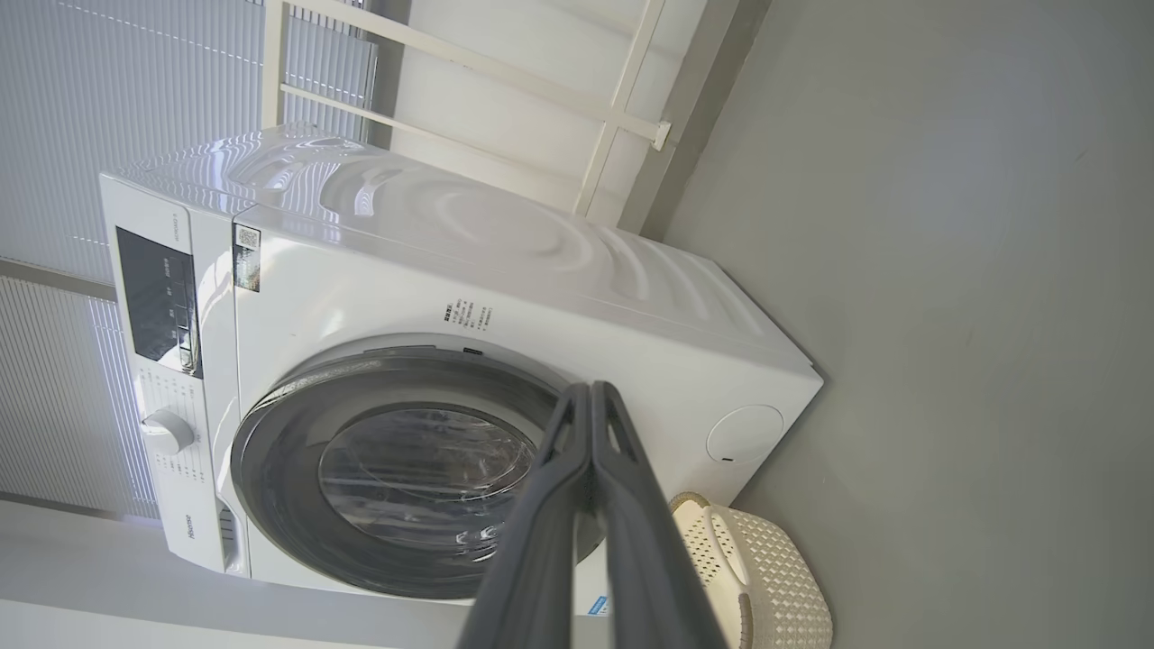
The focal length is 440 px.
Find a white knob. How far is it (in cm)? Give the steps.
Pixel: (167, 431)
Endpoints: (154, 412), (179, 453)
Size in pixels = √((179 - 154)² + (453 - 412)²) = 48 px
True size ≈ 5.6 cm
Distance from the camera = focal length × true size / size in pixels = 440 × 5.6 / 48 = 51.3 cm
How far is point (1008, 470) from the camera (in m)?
0.36
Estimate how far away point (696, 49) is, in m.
1.14
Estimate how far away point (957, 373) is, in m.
0.42
